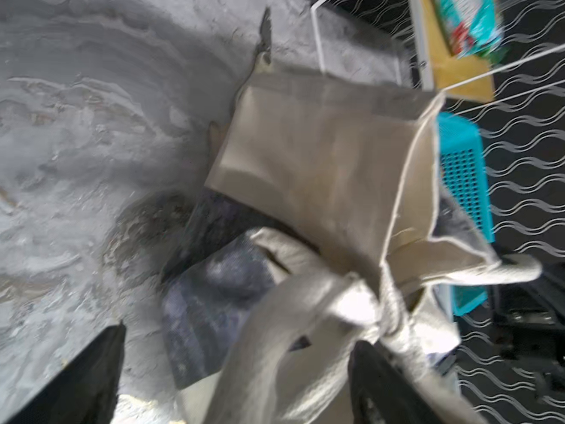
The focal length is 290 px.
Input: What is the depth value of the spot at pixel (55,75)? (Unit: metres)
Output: 0.242 metres.
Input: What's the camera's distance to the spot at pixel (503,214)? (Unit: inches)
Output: 27.5 inches.
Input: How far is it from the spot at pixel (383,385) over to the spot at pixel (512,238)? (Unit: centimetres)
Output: 76.8 centimetres.
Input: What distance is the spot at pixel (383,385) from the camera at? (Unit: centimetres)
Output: 7.8 centimetres.
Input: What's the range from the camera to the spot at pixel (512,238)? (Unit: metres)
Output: 0.690 metres.
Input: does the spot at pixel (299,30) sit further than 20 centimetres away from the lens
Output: Yep.
